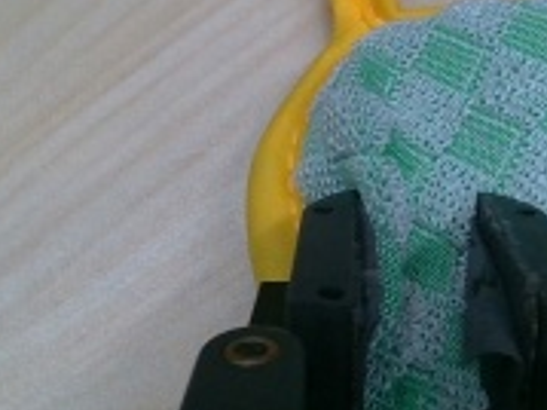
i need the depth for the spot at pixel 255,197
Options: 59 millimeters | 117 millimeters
117 millimeters
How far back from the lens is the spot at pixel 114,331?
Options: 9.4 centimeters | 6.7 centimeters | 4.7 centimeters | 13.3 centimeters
13.3 centimeters
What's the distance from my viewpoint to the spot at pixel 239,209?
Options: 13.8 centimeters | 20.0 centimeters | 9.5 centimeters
13.8 centimeters
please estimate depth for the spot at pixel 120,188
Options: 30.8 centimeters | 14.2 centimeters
14.2 centimeters
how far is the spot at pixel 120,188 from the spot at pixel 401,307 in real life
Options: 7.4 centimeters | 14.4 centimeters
7.4 centimeters
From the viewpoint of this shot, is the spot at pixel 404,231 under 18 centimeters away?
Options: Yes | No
Yes
